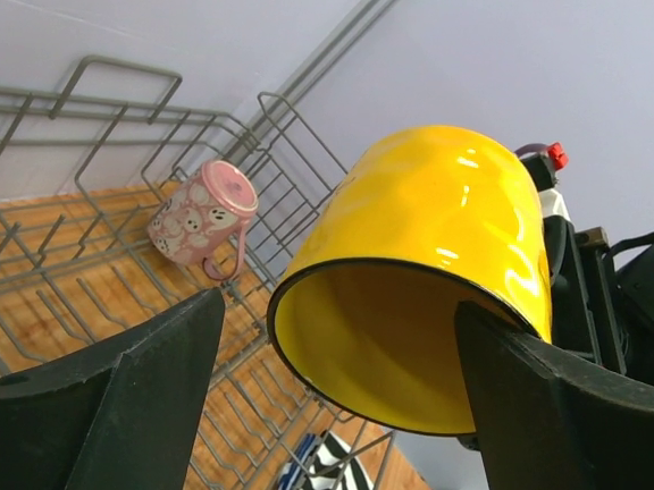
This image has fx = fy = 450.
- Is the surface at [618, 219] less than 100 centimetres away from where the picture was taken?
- yes
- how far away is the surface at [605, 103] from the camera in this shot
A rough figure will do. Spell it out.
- fifty-nine centimetres
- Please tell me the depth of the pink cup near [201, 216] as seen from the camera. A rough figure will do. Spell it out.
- fifty-two centimetres
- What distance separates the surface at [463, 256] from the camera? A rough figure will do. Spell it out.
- eleven centimetres
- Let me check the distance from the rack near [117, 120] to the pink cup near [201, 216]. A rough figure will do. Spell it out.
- fourteen centimetres
